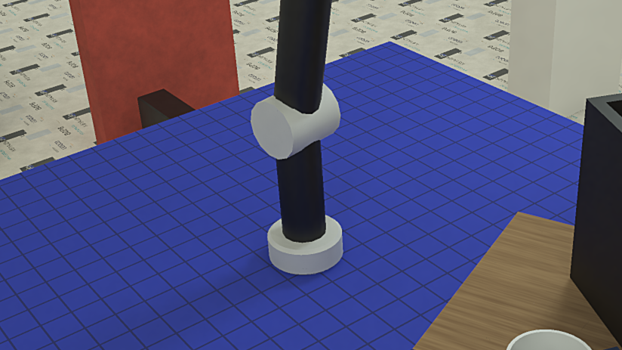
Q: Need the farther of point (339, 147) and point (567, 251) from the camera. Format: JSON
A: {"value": "point (339, 147)"}
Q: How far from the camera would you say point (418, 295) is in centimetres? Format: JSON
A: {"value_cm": 105.5}
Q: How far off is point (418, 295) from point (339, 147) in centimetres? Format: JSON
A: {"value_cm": 35.4}
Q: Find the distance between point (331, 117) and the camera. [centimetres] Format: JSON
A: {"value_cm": 103.4}
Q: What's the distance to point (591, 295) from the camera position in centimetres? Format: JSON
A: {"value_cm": 101.5}
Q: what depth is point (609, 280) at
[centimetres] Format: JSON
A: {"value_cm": 96.5}
